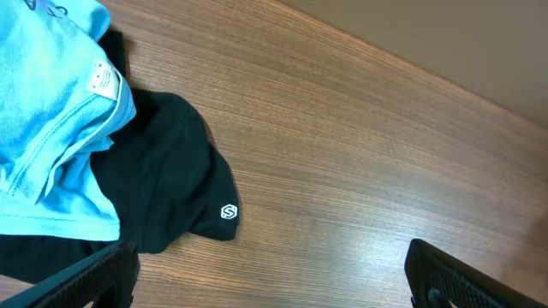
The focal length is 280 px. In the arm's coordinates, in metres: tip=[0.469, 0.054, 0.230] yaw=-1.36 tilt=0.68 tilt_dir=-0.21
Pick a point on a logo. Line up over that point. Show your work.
Logo: at (229, 210)
Spot straight below the gripper: (209, 214)
Gap right in the image ≈ 0.021 m
Gap up in the image ≈ 0.005 m
Image right, in the arm's axes = (cos(yaw), sin(yaw)) = (cos(-1.36), sin(-1.36)) = (0.209, -0.978)
Image up, in the arm's axes = (-sin(yaw), cos(yaw)) = (0.978, 0.209)
Move = gap right × image right + gap up × image up = 0.021 × (0.209, -0.978) + 0.005 × (0.978, 0.209) = (0.009, -0.019) m
Target = tip + move = (0.469, 0.054) + (0.009, -0.019) = (0.478, 0.035) m
Distance to move = √(0.009² + (-0.019)²) = 0.021 m
Lined up before the move (within 0.02 m)? 0.021 ≥ 0.02, so no
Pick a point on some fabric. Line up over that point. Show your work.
Fabric: at (67, 103)
Spot straight below the gripper: (209, 214)
Gap right in the image ≈ -0.121 m
Gap up in the image ≈ 0.091 m
Image right, in the arm's axes = (cos(yaw), sin(yaw)) = (cos(-1.36), sin(-1.36)) = (0.209, -0.978)
Image up, in the arm's axes = (-sin(yaw), cos(yaw)) = (0.978, 0.209)
Move = gap right × image right + gap up × image up = -0.121 × (0.209, -0.978) + 0.091 × (0.978, 0.209) = (0.064, 0.137) m
Target = tip + move = (0.469, 0.054) + (0.064, 0.137) = (0.533, 0.191) m
Distance to move = √(0.064² + 0.137²) = 0.151 m
Lined up before the move (within 0.02 m)? 0.151 ≥ 0.02, so no
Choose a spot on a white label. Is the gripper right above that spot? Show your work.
White label: at (104, 84)
Spot straight below the gripper: (209, 214)
Gap right in the image ≈ -0.095 m
Gap up in the image ≈ 0.108 m
Image right, in the arm's axes = (cos(yaw), sin(yaw)) = (cos(-1.36), sin(-1.36)) = (0.209, -0.978)
Image up, in the arm's axes = (-sin(yaw), cos(yaw)) = (0.978, 0.209)
Move = gap right × image right + gap up × image up = -0.095 × (0.209, -0.978) + 0.108 × (0.978, 0.209) = (0.086, 0.115) m
Target = tip + move = (0.469, 0.054) + (0.086, 0.115) = (0.555, 0.169) m
Distance to move = √(0.086² + 0.115²) = 0.144 m
Lined up (within 0.02 m)? 0.144 ≥ 0.02, so no
